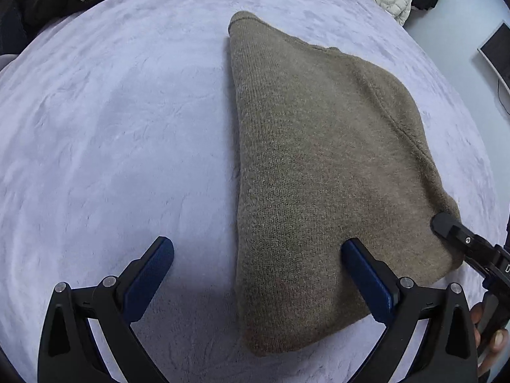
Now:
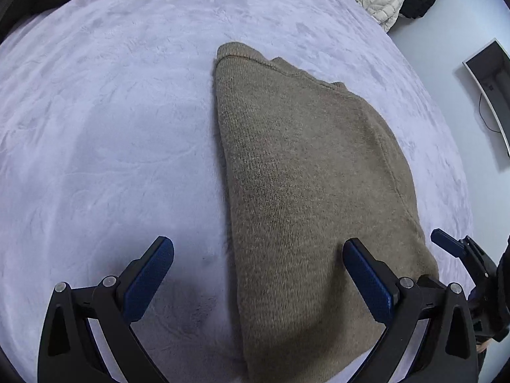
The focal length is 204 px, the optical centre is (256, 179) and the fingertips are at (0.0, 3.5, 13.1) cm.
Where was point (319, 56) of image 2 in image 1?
[326, 35]
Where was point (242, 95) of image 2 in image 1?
[252, 52]
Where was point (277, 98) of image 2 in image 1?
[282, 55]
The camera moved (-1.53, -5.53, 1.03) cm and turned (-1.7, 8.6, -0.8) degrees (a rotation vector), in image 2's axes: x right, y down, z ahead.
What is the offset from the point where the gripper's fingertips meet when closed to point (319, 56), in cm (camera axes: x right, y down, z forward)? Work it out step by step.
Same point in image 1: (326, 35)
Lens distortion: too large to triangulate
Depth by eye: about 25.0 cm
Right of the camera: about 9.2 cm
Down from the camera: about -18.1 cm
Offset = (right, down, depth) - fingertips = (9.2, -18.1, 25.0) - (0.0, 3.5, 13.1) = (9.2, -21.6, 11.9) cm
Would the fingertips close on that exact spot? no
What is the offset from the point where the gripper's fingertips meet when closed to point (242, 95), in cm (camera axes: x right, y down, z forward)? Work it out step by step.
Same point in image 1: (252, 52)
Lens distortion: too large to triangulate
Depth by eye: about 13.9 cm
Right of the camera: about -1.0 cm
Down from the camera: about -6.2 cm
Offset = (right, down, depth) - fingertips = (-1.0, -6.2, 13.9) - (0.0, 3.5, 13.1) = (-1.0, -9.7, 0.8) cm
Would the fingertips close on that exact spot? no
